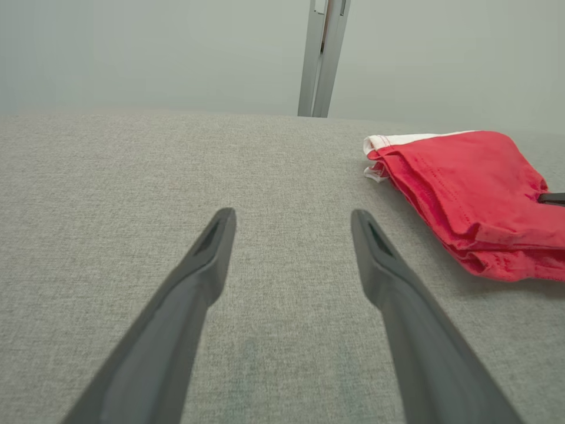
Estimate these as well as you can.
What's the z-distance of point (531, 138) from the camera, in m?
0.420
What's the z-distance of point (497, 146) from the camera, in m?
0.257
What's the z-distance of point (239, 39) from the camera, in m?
0.585
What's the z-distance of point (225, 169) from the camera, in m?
0.264
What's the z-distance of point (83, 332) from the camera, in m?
0.150
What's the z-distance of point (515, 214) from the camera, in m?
0.179
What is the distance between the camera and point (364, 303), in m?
0.175
